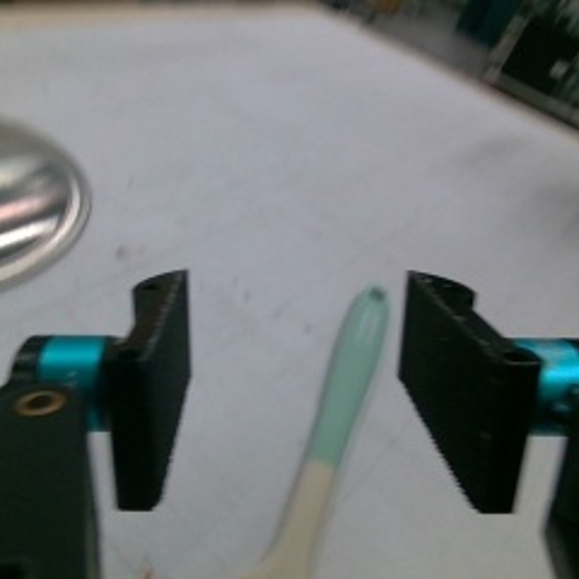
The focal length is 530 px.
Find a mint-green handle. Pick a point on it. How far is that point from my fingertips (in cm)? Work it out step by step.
Where the fingertips would meet: at (290, 324), depth ≈ 11.4 cm
Mint-green handle: at (365, 324), depth ≈ 24.3 cm
Forward = object depth - fingertip depth = 24.3 - 11.4 = 12.9 cm
Right of the fingertips ≈ 4.5 cm
Down from the fingertips ≈ 0.9 cm
Straight-line distance = √(forward² + right² + down²) = √(12.9² + 4.5² + 0.9²) = 13.7 cm
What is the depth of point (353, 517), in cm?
17.1
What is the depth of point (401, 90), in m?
0.521
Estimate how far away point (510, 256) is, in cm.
32.5
